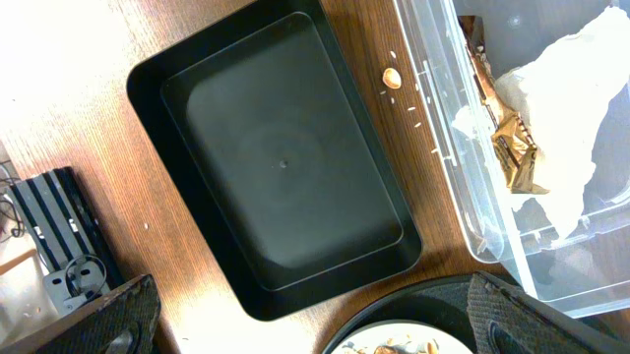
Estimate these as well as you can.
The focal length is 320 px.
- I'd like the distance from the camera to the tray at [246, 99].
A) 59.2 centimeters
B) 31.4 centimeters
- B
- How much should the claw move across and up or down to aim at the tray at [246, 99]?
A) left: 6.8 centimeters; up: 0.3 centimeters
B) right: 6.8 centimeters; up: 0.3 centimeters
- A
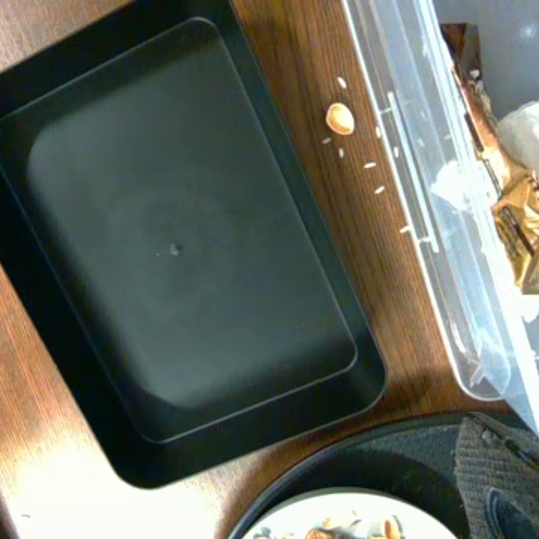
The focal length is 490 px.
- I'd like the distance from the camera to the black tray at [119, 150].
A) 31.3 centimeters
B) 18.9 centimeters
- A
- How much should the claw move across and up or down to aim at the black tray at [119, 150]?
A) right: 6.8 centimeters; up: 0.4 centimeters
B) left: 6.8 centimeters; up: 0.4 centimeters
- B
